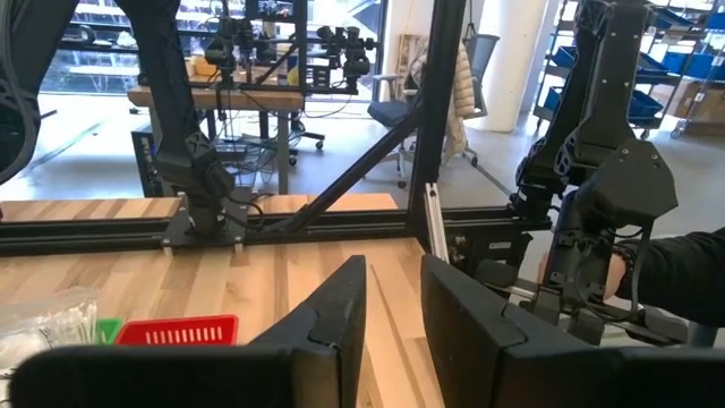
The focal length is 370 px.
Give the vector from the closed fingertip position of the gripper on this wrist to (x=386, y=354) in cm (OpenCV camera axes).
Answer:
(1.6, 15.4, 32.2)

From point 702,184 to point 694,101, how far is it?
1599 millimetres

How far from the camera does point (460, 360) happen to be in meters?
0.075

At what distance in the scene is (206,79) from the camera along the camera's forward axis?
5.913ft

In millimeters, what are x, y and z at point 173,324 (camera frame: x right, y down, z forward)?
(-198, 121, 378)

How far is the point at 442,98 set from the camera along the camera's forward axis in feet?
1.821

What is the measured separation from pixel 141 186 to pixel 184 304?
101.04 inches

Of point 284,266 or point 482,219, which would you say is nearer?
point 284,266

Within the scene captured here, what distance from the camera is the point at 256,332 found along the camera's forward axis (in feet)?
1.467

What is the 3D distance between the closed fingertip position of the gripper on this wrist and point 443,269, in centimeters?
1.8

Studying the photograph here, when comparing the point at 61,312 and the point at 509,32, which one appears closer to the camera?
the point at 61,312

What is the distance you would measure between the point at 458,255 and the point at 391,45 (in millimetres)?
3717

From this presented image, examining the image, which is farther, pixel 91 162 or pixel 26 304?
pixel 91 162

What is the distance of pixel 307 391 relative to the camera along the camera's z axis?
3.7 centimetres

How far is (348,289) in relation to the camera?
0.080 metres

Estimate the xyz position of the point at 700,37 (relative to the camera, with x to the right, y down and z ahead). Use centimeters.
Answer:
(382.1, -192.9, 414.1)

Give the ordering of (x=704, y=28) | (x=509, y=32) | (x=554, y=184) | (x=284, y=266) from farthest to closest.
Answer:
(x=704, y=28) → (x=509, y=32) → (x=554, y=184) → (x=284, y=266)

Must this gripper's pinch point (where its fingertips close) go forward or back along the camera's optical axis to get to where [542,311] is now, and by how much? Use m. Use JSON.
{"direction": "forward", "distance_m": 0.201}

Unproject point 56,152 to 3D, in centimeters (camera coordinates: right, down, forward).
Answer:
(-259.1, -46.2, 304.3)

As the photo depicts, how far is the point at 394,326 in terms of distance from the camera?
18.55 inches

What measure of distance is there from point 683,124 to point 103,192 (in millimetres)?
6096

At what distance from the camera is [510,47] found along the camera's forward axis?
3.819 meters

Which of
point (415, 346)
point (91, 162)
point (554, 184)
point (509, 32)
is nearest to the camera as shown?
point (415, 346)

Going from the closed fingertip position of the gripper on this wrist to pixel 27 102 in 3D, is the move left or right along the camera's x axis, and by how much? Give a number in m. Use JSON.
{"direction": "left", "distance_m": 0.309}

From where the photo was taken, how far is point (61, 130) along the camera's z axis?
3.387m

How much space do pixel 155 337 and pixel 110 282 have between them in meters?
0.194

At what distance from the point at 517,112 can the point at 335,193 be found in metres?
4.129
